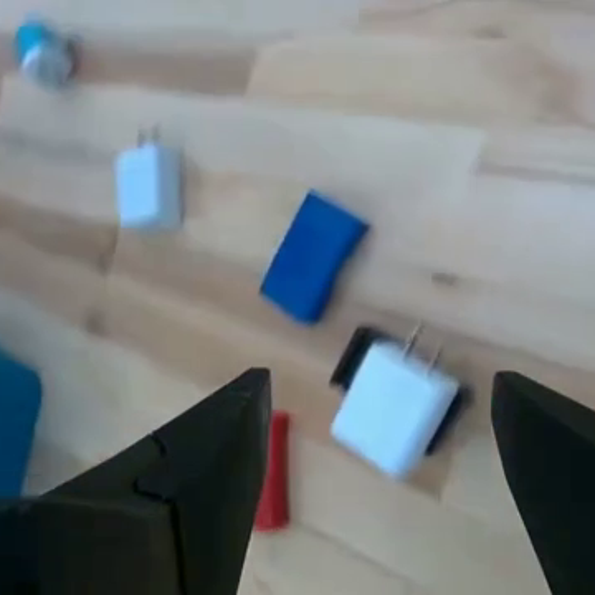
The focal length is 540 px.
(1) open gripper how much for the white cube?
a) 4.3 centimetres
b) 6.8 centimetres
Solution: a
